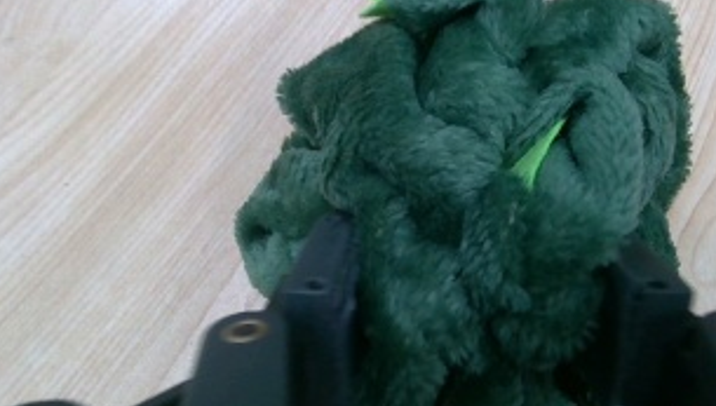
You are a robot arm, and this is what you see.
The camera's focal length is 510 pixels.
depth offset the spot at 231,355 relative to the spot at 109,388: -9.7 cm
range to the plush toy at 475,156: 7.3 cm
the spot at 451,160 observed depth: 7.3 cm
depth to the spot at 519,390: 7.3 cm
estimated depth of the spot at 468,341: 7.1 cm
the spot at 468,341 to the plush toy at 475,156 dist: 2.7 cm
